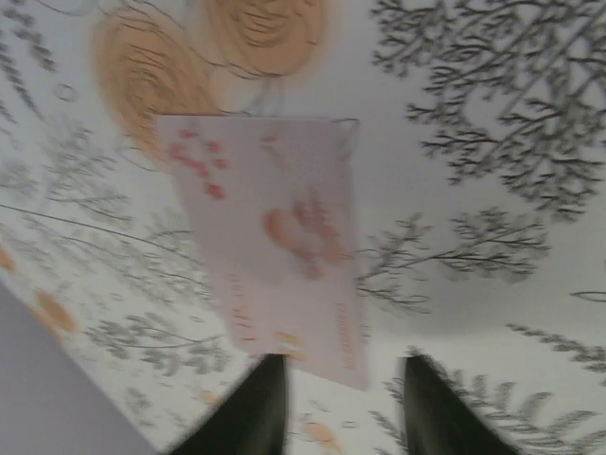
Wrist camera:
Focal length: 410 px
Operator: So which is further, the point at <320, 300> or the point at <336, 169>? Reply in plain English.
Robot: It's the point at <320, 300>.
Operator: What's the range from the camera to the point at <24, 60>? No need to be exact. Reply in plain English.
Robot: Close to 125 mm.
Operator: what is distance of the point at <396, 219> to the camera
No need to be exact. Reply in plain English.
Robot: That's 88 mm.
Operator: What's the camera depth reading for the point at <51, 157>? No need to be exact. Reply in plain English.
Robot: About 147 mm from the camera.
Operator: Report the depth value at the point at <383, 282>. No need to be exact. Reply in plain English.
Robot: I'd estimate 99 mm.
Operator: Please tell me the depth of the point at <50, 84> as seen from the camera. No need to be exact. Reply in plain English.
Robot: About 125 mm from the camera.
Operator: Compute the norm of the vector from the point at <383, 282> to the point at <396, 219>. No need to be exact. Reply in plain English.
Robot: approx 19 mm
